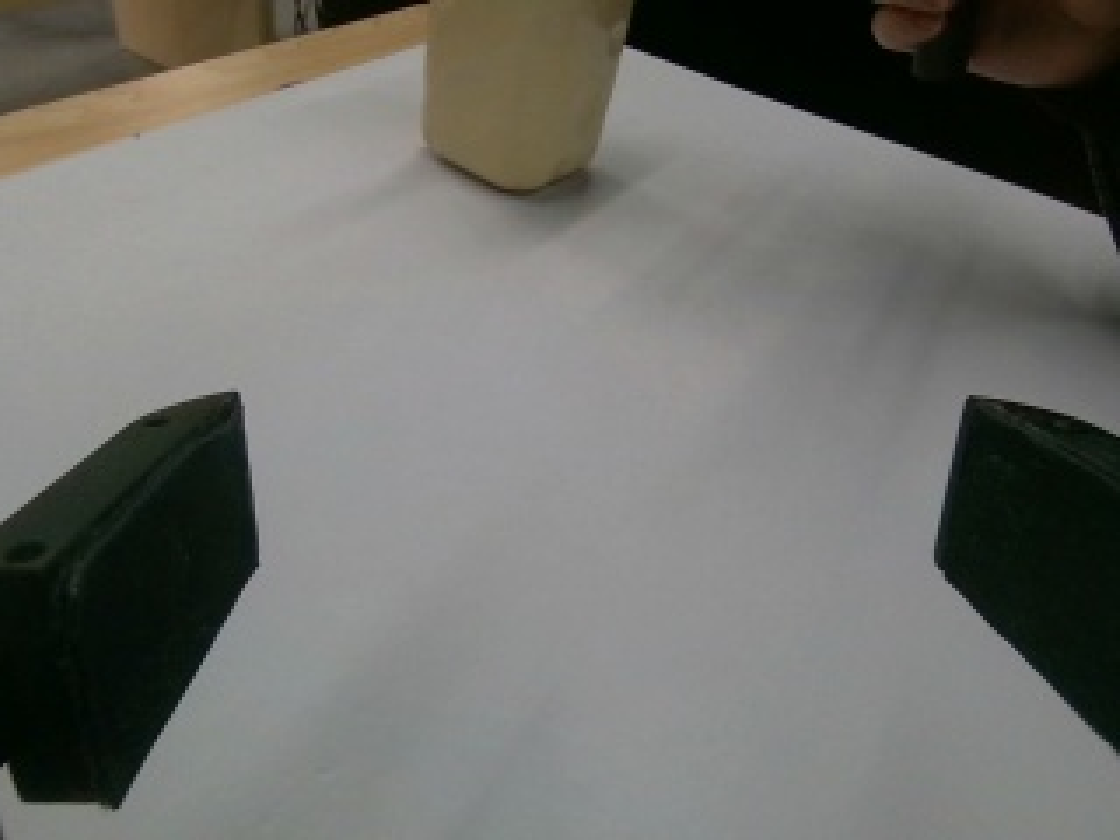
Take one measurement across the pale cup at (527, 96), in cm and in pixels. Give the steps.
Actual size: about 9.9 cm
Edges: (425, 96), (610, 96)
Size in the image = 610 - 425 = 185 px
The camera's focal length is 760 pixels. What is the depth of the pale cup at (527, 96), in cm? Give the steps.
Depth = focal length * actual size / size in the image = 760 * 9.9 / 185 = 40.7 cm
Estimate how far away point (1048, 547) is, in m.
0.080
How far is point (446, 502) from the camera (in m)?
0.256
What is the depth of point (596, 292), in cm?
36.0
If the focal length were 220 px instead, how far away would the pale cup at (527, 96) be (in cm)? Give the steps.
Depth = focal length * actual size / size in the image = 220 * 9.9 / 185 = 11.8 cm
